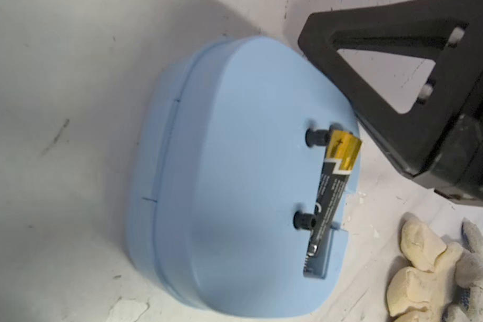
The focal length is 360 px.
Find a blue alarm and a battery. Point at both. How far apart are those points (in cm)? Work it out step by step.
Blue alarm: pixel (235, 182), depth ≈ 11.0 cm
Battery: pixel (332, 193), depth ≈ 14.1 cm
Gap across the image ≈ 3.7 cm
Depth gap = 14.1 - 11.0 = 3.1 cm
Total distance = √(gap across the image² + depth gap²) = √(3.7² + 3.1²) = 4.8 cm
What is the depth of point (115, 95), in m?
0.120
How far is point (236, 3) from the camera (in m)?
0.153
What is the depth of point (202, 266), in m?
0.103
